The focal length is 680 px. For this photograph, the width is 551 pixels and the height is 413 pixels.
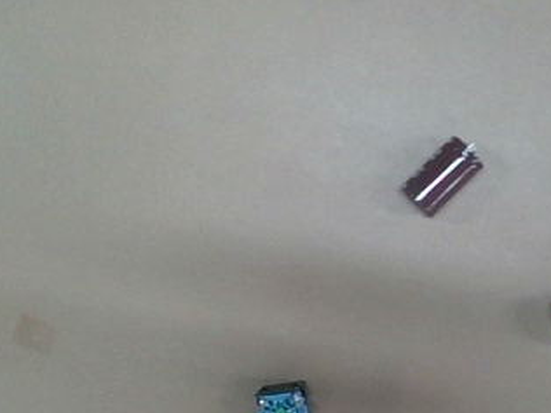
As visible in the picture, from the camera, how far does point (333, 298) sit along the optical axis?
1.583 feet

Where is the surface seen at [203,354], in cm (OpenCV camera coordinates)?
(-5.2, 10.9, 50.0)

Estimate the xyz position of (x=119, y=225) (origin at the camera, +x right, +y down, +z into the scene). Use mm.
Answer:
(-110, 15, 508)

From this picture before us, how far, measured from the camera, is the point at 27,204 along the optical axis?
20.42 inches

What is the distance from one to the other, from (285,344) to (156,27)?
9.43 inches

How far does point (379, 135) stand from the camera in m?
0.473

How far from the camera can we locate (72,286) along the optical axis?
20.28 inches

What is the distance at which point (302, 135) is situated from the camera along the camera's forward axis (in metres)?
0.483

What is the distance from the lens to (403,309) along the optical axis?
1.555ft

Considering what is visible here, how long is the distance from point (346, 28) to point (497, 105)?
117 millimetres

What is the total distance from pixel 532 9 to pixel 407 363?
0.859 feet

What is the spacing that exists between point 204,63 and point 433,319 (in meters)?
0.241

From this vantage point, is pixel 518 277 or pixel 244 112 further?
pixel 244 112

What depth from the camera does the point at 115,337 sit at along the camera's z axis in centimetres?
51.1

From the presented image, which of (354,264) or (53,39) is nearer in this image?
(354,264)

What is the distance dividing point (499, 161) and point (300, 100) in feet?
0.475

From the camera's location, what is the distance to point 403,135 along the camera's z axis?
0.470 metres

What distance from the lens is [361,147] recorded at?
1.561ft

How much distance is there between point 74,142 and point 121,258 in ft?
0.290

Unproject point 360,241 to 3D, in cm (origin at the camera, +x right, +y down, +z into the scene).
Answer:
(6.1, 2.5, 47.8)

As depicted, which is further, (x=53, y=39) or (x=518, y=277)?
(x=53, y=39)
